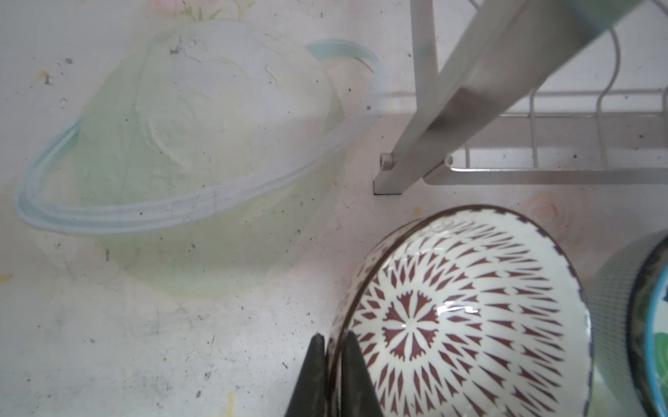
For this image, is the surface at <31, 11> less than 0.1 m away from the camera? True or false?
false
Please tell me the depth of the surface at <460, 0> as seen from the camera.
approx. 0.199 m
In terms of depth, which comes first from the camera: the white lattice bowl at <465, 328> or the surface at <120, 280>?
the white lattice bowl at <465, 328>
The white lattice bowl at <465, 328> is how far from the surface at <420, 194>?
approx. 0.083 m
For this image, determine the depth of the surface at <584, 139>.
approx. 0.185 m
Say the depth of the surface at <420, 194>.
approx. 0.182 m
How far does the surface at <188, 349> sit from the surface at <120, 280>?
approx. 0.065 m
